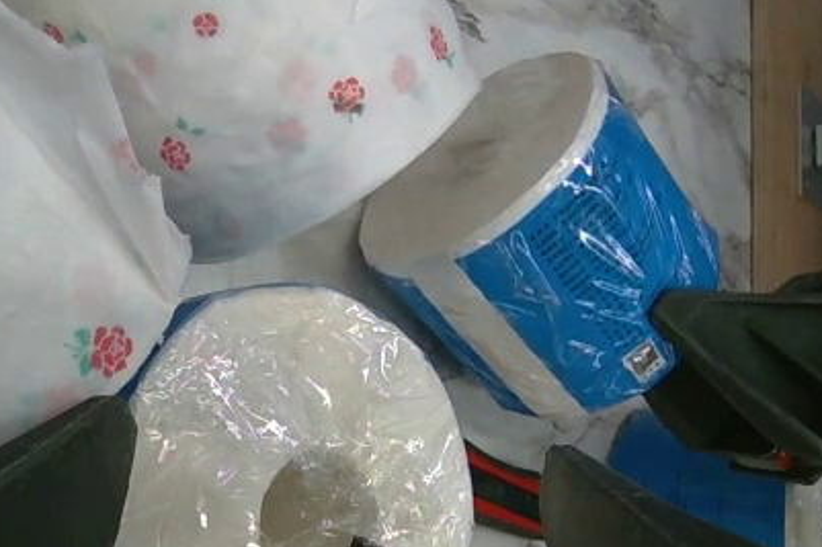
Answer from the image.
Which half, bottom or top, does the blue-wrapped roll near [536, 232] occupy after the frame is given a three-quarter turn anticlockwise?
bottom
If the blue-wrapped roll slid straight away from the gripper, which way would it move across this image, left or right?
right
